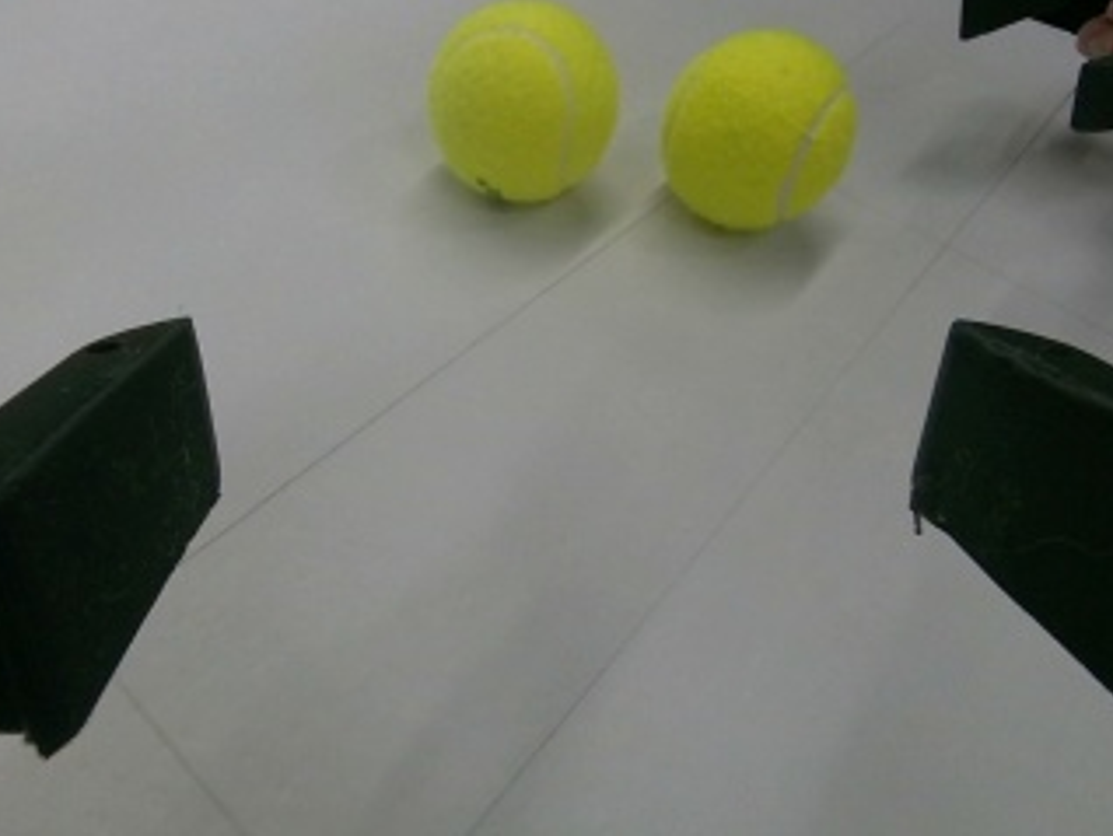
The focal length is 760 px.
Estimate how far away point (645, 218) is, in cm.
28.7
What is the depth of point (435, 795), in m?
0.16
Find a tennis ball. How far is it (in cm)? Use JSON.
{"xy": [526, 89], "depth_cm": 23.7}
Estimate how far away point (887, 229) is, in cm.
30.1
